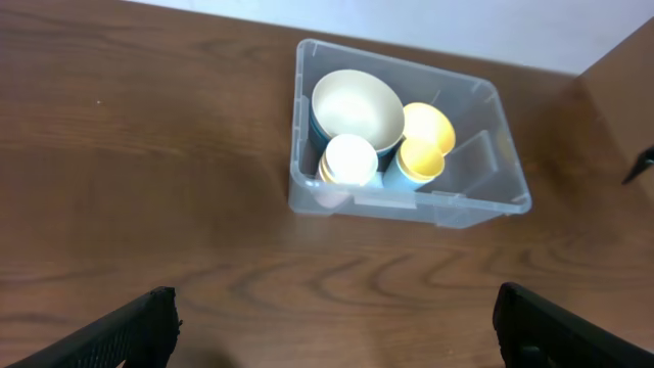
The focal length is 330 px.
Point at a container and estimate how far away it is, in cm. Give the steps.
Location: (488, 165)
Edges: (405, 220), (420, 64)
Size in pixels = √((420 − 405)² + (220 − 64)²) = 157 px
Physical size ≈ 28.0 cm
Depth = focal length × physical size ÷ size in pixels = 330 × 28.0 ÷ 157 = 58.9 cm
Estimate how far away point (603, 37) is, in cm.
88.2
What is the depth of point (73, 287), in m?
0.417
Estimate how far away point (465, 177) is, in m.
0.650
